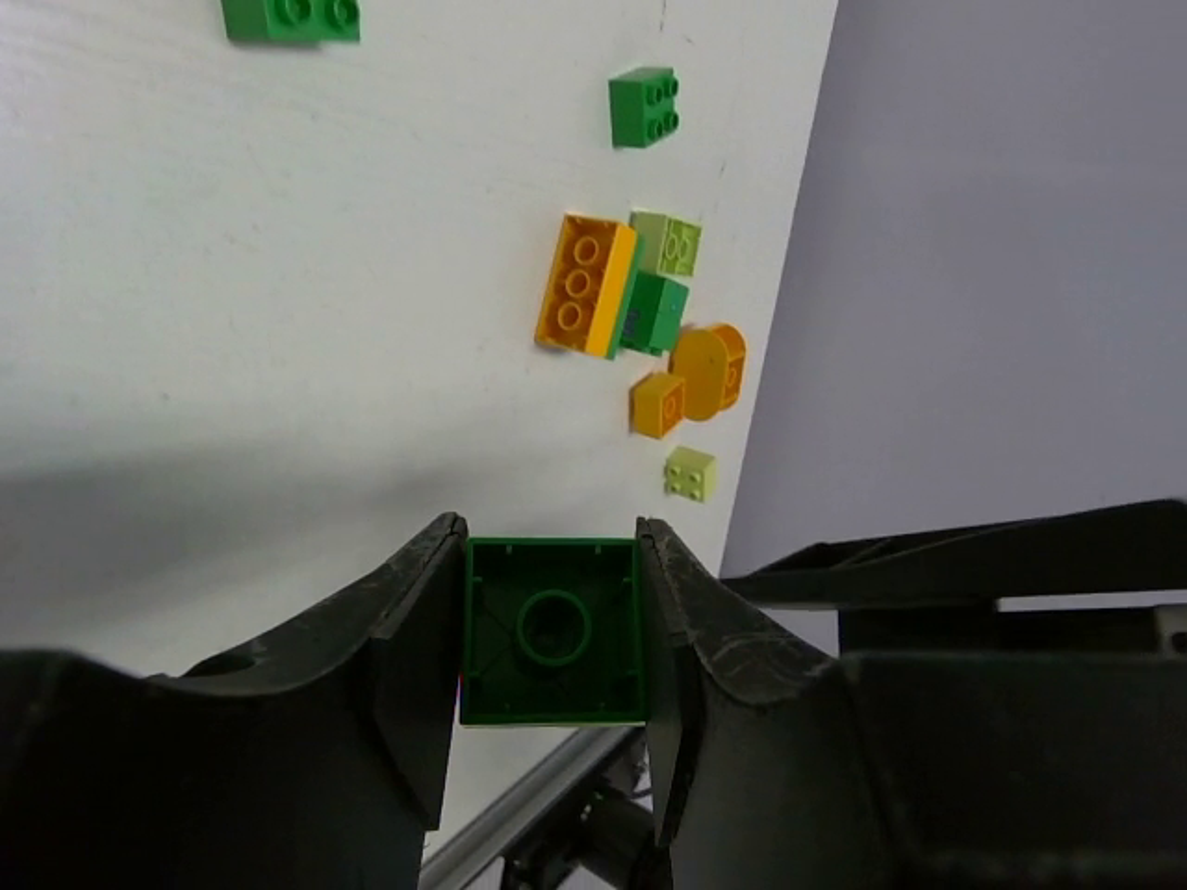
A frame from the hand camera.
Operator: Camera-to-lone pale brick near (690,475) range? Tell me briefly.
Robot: 53.5cm, roughly.
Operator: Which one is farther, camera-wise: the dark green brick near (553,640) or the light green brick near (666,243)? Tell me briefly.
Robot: Farther: the light green brick
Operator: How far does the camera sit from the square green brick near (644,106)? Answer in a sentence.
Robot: The square green brick near (644,106) sits about 35.3cm away.
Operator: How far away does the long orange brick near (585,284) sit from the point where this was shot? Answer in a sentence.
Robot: The depth is 36.1cm.
